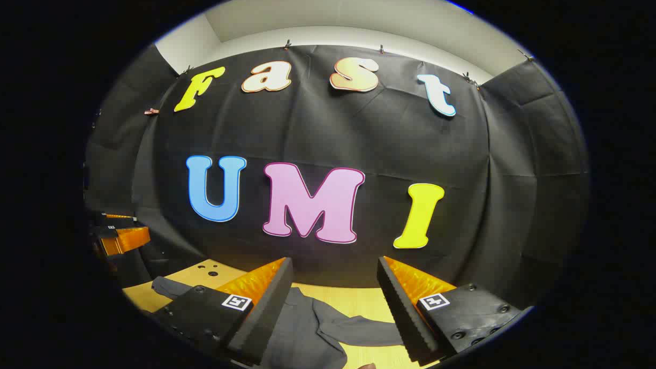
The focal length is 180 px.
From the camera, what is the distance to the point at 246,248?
0.645 m

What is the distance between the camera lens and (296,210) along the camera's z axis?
1.960 ft

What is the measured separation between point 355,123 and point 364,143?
0.092 meters

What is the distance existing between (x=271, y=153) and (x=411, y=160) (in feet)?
1.705

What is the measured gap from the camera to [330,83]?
596 mm

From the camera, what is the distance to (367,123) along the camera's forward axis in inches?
23.04

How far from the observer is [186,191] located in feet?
1.875

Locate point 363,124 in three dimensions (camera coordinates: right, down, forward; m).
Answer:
(0.130, -0.250, 0.586)

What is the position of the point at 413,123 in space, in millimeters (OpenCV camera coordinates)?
(336, -273, 580)

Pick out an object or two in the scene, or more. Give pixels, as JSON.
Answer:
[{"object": "shirt", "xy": [310, 337]}]

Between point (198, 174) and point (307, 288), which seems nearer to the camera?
point (198, 174)

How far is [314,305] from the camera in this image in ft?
1.662

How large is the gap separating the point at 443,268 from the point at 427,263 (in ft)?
0.390

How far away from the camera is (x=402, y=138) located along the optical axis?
58.1 centimetres

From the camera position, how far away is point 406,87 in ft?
1.914

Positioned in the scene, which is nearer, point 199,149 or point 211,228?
point 199,149

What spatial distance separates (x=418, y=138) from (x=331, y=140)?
33.8 centimetres
